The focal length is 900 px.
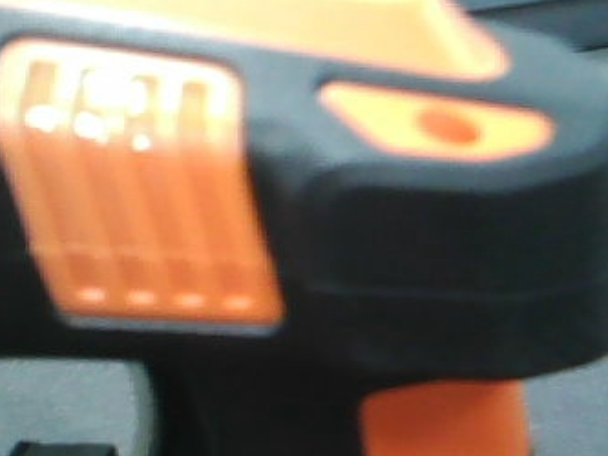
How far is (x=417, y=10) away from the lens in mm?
103

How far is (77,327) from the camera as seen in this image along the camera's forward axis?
92 millimetres

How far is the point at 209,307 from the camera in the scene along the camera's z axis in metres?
0.091

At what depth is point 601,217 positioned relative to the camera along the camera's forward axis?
8.9 centimetres

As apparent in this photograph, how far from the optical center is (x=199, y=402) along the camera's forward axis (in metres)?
0.109

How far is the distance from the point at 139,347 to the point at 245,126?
0.081 feet

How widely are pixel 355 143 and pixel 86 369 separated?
316mm

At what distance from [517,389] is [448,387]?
0.014 meters

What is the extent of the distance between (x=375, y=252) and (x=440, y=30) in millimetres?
30

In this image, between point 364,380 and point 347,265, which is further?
point 364,380

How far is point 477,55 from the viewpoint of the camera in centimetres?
9.9

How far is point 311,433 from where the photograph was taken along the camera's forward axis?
113 mm

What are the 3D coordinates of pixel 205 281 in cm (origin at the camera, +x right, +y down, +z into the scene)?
(-0.9, 0.5, 9.0)

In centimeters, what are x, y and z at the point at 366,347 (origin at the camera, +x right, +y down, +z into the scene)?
(0.6, 1.2, 9.1)

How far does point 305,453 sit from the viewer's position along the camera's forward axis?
0.114 m

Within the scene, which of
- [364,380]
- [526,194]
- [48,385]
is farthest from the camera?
[48,385]

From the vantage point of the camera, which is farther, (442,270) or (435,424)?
(435,424)

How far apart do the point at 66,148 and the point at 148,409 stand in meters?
0.041

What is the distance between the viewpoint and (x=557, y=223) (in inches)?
3.42

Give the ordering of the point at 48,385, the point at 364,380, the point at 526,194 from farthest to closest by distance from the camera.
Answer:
the point at 48,385 → the point at 364,380 → the point at 526,194

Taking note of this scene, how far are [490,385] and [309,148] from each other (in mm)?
47

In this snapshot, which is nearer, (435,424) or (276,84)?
(276,84)

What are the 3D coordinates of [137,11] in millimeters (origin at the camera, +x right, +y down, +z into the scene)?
(-17, -22, 98)
